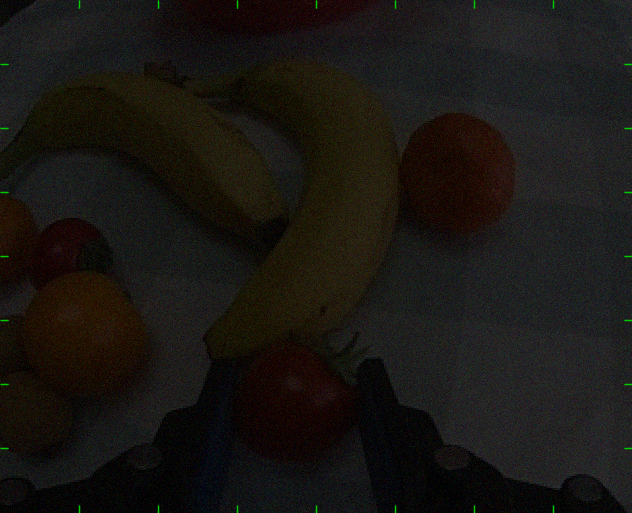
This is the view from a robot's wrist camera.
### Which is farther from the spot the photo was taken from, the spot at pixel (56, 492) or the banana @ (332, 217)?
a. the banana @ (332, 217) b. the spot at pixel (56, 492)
a

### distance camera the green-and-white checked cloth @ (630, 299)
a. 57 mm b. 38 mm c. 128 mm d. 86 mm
c

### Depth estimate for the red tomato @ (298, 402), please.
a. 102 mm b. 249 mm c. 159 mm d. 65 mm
a

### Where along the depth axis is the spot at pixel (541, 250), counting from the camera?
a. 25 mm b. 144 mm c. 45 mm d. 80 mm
b

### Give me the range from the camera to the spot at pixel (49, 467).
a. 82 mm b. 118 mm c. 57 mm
b

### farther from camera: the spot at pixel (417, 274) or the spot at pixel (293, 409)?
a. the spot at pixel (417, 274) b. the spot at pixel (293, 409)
a

